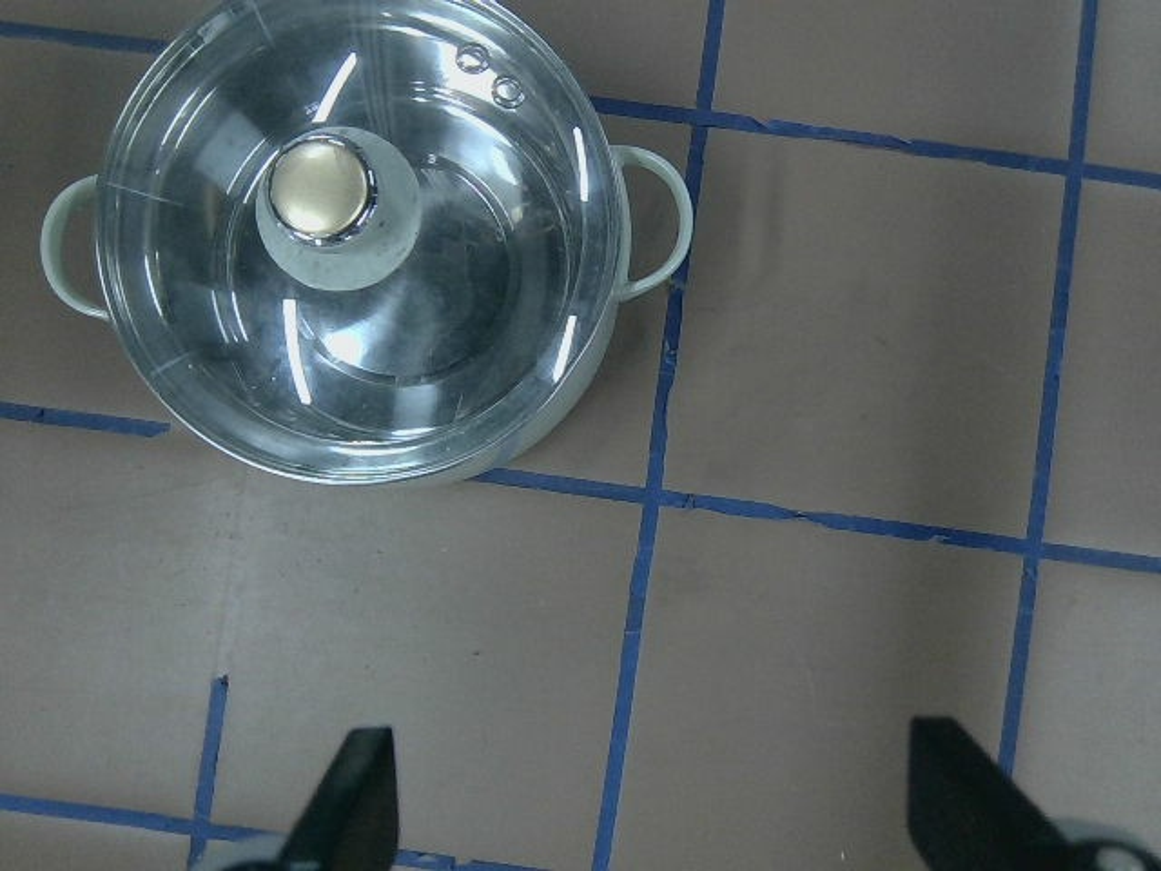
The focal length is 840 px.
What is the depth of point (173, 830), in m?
0.516
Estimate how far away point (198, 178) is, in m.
0.422
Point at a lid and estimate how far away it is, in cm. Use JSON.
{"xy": [454, 273], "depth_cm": 48.2}
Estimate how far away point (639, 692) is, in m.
0.518
